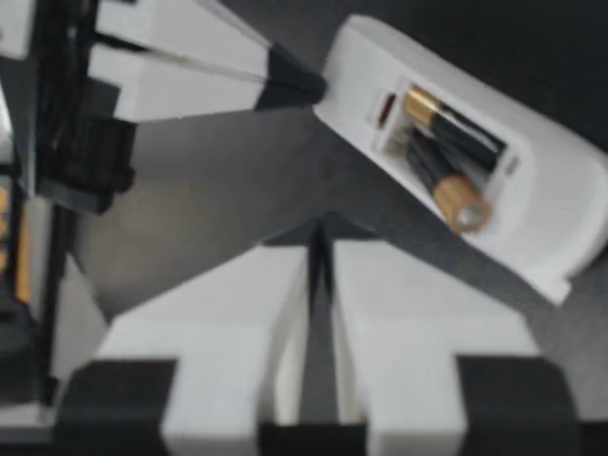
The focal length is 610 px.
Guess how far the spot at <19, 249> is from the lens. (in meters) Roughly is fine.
Depth: 0.84 meters.
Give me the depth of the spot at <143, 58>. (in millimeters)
221 millimeters or so.
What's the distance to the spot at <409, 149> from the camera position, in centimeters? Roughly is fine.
23 centimeters, roughly.
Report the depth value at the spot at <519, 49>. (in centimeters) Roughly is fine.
21 centimeters, roughly.
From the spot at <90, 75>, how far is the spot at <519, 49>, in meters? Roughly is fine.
My estimate is 0.16 meters.
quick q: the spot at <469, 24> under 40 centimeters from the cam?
yes
